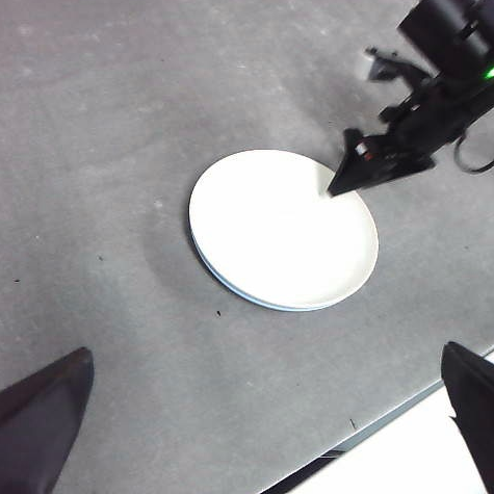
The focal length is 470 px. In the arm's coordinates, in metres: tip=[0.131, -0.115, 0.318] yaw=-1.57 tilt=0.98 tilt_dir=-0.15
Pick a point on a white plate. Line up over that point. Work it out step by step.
White plate: at (290, 247)
Where the gripper would land: below the picture
Offset right in the picture: about 0.083 m
Offset up in the picture: about 0.236 m
Picture right, in the arm's axes = (cos(yaw), sin(yaw)) = (cos(-1.57), sin(-1.57)) = (0.001, -1.000)
Picture up, in the arm's axes = (-sin(yaw), cos(yaw)) = (1.000, 0.001)
Move = offset right * picture right + offset up * picture up = 0.083 * (0.001, -1.000) + 0.236 * (1.000, 0.001) = (0.236, -0.083) m
New position = tip + move = (0.131, -0.115) + (0.236, -0.083) = (0.367, -0.198) m
Distance to move = sqrt(0.236^2 + (-0.083)^2) = 0.250 m
Lined up to begin with (within 0.02 m)? 0.250 >= 0.02, so no
